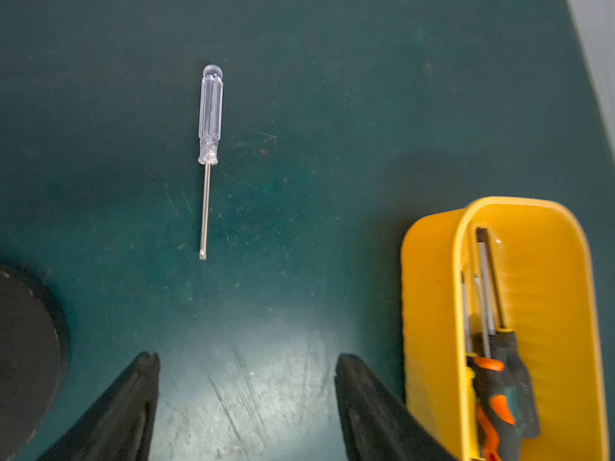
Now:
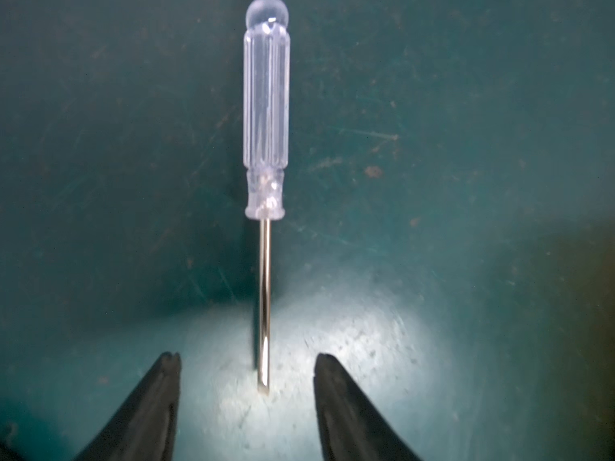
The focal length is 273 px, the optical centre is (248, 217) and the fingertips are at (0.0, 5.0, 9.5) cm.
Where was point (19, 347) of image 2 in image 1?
[61, 222]
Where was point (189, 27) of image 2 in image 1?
[175, 73]
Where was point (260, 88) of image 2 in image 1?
[208, 102]
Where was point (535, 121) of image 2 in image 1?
[343, 139]
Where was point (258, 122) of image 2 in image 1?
[206, 116]
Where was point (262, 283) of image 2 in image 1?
[205, 198]
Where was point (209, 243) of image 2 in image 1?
[177, 176]
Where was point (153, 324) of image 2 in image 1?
[142, 217]
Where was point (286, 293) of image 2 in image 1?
[217, 209]
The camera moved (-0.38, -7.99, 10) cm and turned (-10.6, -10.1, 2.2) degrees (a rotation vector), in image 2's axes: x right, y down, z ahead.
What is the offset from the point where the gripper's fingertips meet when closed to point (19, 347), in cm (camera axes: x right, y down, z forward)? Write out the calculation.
In image 1: (61, 222)
Lens distortion: small
Corrected for the turn = (61, 222) rotated by (10.6, 10.1, -2.2) degrees = (123, 179)
Disparity in y = 179 - 347 = -168 px
Pixels from centre = 179 - 217 = -38 px
Depth = (focal length × move down - pixels from centre × move ahead) / disparity = (273 × (-7.99) - (-38) × 10) / (-168) = (-2181.27 - (-380)) / (-168) = -1801.27 / (-168) = 10.7 cm
Right of the camera ≈ -9.0 cm
Down from the camera ≈ 4.8 cm
Offset = (right, down, depth) - fingertips = (-9.0, 4.8, 10.7) - (0.0, 5.0, 9.5) = (-9.0, -0.2, 1.2) cm
Between the fingers? no
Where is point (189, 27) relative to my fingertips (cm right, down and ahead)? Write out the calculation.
In image 1: (175, 73)
Lens distortion: small
Corrected for the turn = (175, 73) rotated by (10.6, 10.1, -2.2) degrees = (212, 10)
Disparity in x = 212 - 189 = 23 px
Pixels from centre = 212 - 248 = -36 px
Depth = (focal length × move right - pixels from centre × move ahead) / disparity = (273 × (-0.38) - (-36) × 10) / 23 = (-103.74 - (-360)) / 23 = 256.26 / 23 = 11.1 cm
Right of the camera ≈ -2.4 cm
Down from the camera ≈ -7.2 cm
Offset = (right, down, depth) - fingertips = (-2.4, -7.2, 11.1) - (0.0, 5.0, 9.5) = (-2.4, -12.2, 1.6) cm
Between the fingers? no
